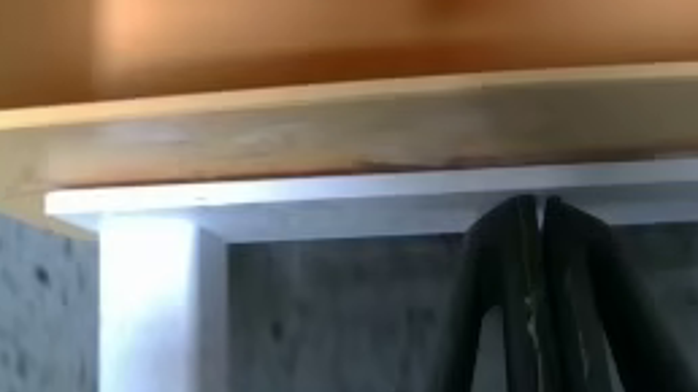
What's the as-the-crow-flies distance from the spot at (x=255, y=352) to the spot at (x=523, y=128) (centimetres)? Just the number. 9.0
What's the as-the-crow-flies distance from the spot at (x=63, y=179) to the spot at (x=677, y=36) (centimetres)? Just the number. 8.7
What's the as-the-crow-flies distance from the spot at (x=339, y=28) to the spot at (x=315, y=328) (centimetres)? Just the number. 6.0
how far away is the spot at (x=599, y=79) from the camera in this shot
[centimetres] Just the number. 8.3
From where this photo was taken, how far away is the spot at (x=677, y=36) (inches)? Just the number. 4.9
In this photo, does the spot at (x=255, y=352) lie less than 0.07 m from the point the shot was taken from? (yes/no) no
